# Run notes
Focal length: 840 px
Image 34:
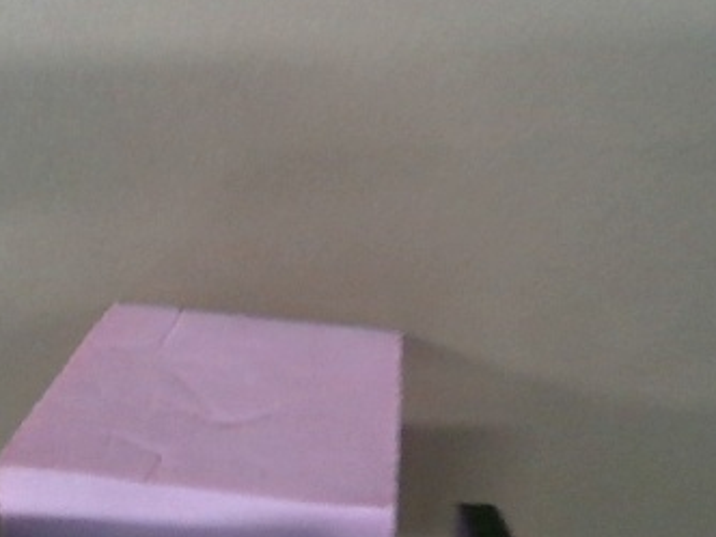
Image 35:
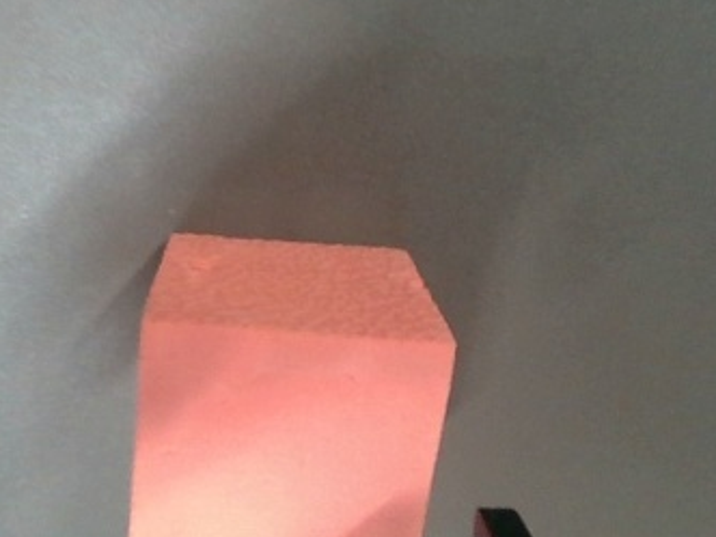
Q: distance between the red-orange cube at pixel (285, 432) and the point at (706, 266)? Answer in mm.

127 mm.

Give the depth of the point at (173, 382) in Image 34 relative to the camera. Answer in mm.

152 mm.

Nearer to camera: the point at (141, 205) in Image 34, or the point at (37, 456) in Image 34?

The point at (37, 456) in Image 34.

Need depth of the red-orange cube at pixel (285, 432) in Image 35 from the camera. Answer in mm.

164 mm.

